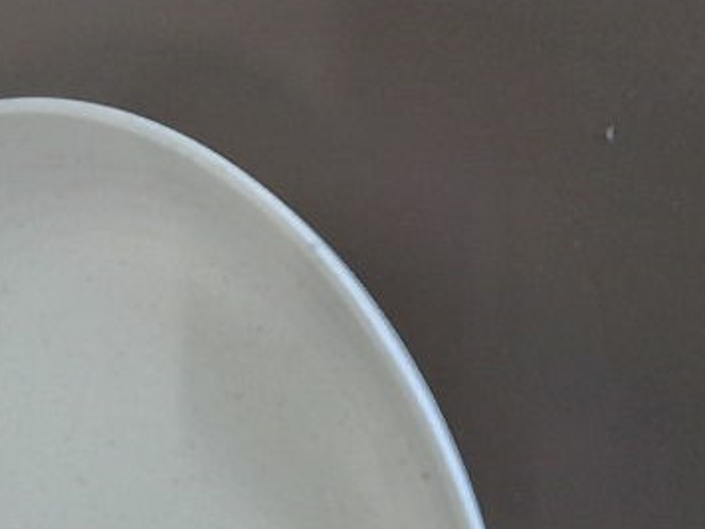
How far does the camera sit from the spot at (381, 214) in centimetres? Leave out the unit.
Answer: 19.3
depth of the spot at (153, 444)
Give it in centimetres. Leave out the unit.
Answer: 20.9
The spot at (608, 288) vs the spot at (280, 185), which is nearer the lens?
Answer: spot at (608, 288)
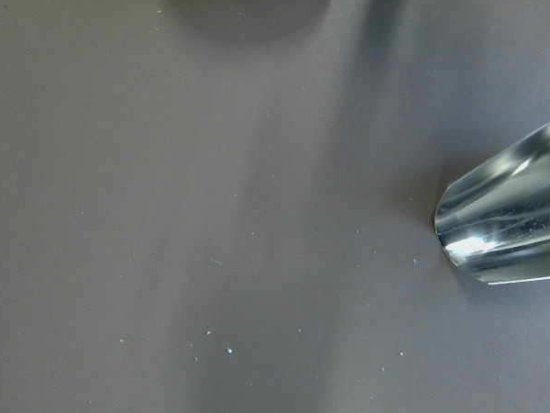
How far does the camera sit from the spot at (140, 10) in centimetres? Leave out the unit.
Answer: 33.5
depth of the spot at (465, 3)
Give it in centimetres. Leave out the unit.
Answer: 30.5
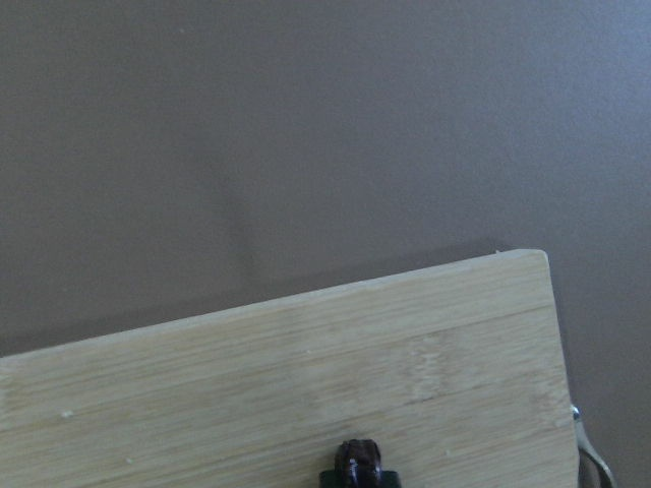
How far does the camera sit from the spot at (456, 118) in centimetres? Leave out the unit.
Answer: 18.2
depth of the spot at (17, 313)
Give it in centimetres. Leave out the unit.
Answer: 15.6
